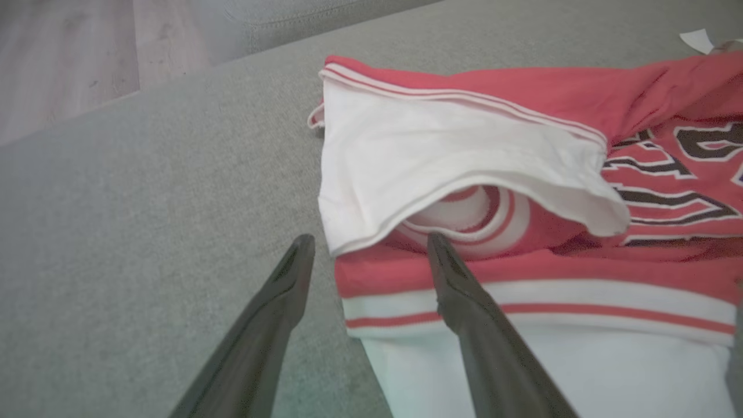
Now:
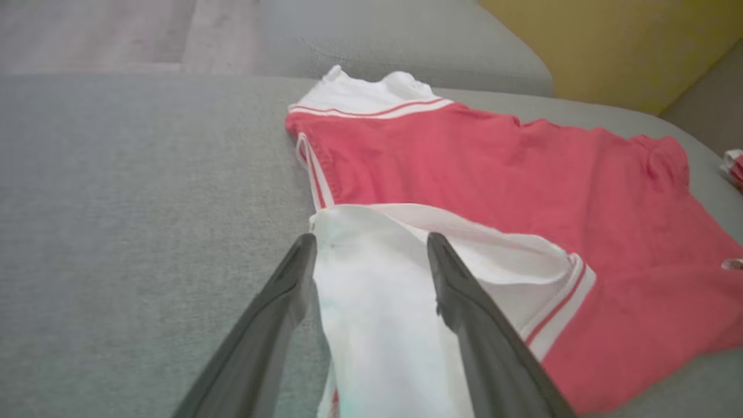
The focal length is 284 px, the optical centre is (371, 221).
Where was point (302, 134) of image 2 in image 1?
moved
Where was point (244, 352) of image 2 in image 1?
on the gripper
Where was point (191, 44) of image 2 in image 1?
[143, 67]
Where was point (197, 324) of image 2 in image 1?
[163, 371]
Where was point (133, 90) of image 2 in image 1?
[59, 137]
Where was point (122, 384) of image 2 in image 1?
out of view
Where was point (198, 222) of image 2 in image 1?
[143, 259]
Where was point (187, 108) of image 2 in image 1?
[113, 137]
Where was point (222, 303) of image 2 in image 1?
[184, 341]
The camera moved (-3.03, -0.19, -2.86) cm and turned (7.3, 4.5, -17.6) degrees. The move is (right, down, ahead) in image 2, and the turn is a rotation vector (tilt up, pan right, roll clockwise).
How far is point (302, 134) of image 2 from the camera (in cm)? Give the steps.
Match in image 1: it moved, so can't triangulate
Depth by eye ≈ 17.4 cm
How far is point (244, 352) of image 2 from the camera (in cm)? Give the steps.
Match in image 1: it moves with the camera, so can't triangulate
Depth by eye ≈ 6.3 cm
